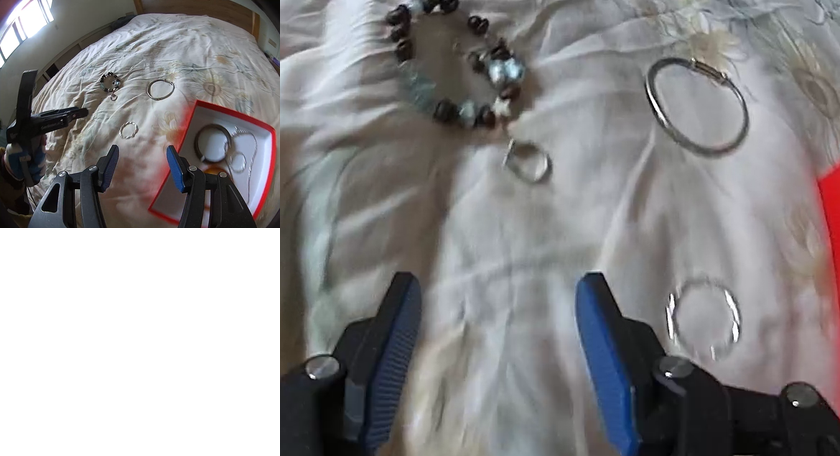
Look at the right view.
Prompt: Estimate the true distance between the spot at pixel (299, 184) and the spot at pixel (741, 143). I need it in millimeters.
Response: 236 mm.

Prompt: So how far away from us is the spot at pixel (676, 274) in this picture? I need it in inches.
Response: 8.0 in.

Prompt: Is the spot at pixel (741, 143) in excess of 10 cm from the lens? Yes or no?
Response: Yes.

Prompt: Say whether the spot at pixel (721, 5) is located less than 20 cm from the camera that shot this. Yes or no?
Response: No.

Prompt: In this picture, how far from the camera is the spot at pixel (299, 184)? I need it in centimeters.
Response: 14.1 cm.

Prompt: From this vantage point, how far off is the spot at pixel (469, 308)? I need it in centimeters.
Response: 16.5 cm.

